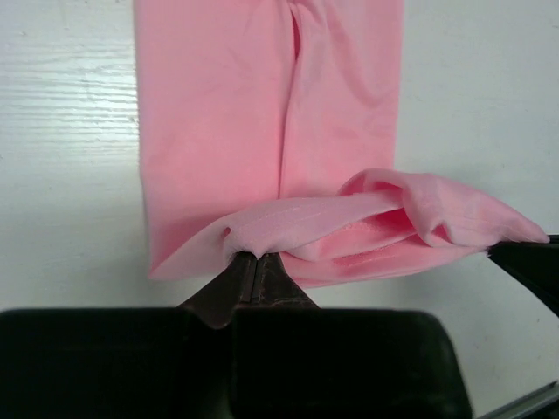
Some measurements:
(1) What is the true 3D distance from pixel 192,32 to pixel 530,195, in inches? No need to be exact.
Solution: 16 inches
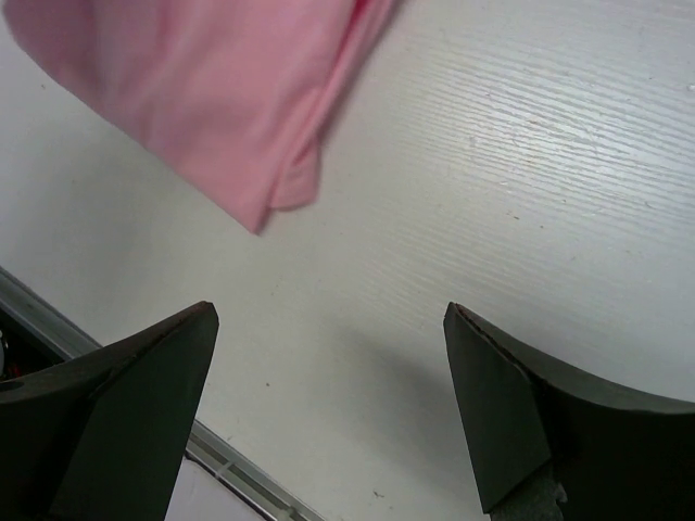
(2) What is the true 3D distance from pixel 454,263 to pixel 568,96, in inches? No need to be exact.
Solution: 4 inches
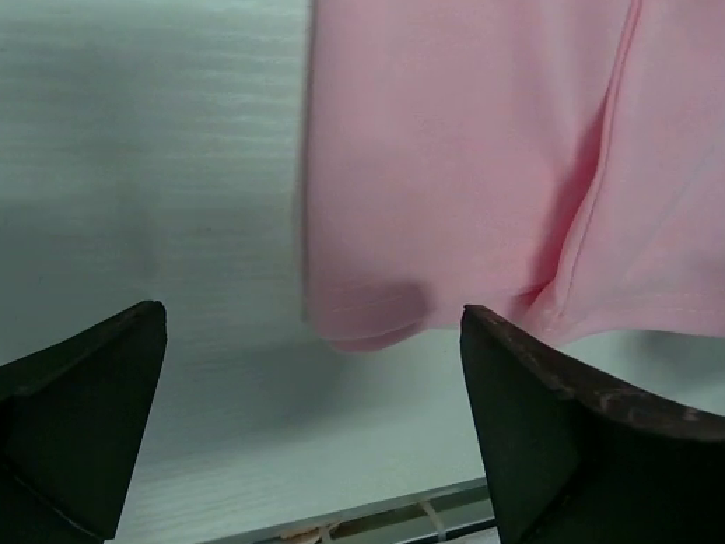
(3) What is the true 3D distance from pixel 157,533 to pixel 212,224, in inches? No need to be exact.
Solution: 5 inches
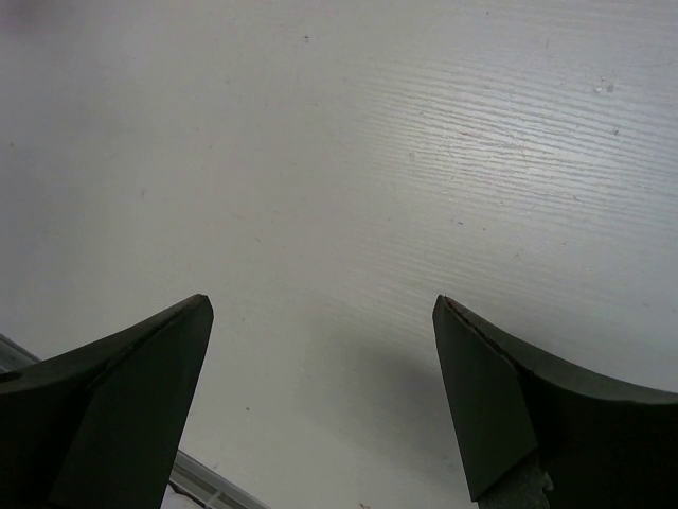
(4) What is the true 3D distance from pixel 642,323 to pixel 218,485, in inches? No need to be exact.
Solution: 13 inches
